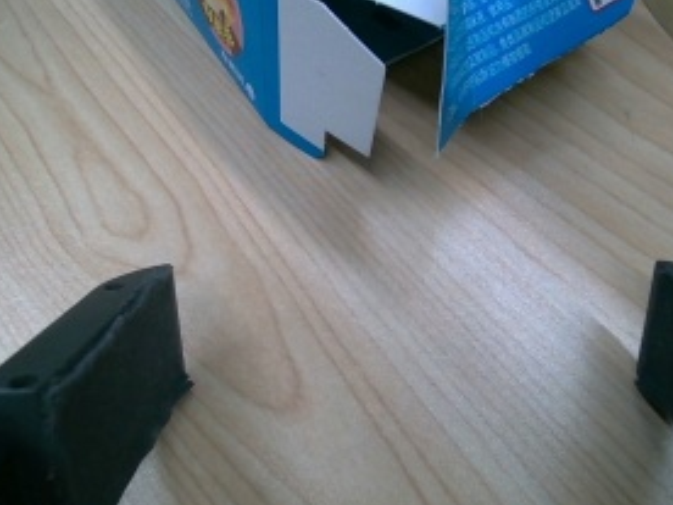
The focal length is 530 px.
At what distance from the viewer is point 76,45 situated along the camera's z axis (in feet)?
0.476

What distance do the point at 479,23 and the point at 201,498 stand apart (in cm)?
9.9

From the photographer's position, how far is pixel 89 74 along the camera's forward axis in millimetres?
140

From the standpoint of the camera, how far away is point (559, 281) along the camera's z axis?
0.106 metres

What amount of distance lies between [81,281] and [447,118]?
0.081 m

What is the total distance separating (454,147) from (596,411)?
0.064m

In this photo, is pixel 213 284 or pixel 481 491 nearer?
pixel 481 491

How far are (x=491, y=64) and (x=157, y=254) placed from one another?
0.257 ft

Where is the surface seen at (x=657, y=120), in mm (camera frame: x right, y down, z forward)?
(78, -32, 124)

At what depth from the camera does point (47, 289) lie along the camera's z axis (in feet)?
0.364

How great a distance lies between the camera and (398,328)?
10.3 cm

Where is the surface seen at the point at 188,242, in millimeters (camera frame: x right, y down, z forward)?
(-31, -2, 114)

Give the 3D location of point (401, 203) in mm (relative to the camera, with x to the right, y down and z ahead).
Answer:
(14, -11, 117)

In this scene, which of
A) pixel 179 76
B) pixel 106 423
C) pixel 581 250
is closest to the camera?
pixel 106 423

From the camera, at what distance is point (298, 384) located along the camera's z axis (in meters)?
0.099

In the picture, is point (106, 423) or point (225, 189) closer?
point (106, 423)

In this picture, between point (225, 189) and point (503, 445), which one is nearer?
point (503, 445)

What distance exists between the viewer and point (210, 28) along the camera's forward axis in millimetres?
129

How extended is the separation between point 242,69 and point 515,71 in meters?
0.061

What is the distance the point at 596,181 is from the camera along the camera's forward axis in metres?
0.117

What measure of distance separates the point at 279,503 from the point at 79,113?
0.103 m

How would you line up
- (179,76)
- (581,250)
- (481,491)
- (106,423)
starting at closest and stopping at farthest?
(106,423) → (481,491) → (581,250) → (179,76)

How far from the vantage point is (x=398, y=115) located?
5.06 inches
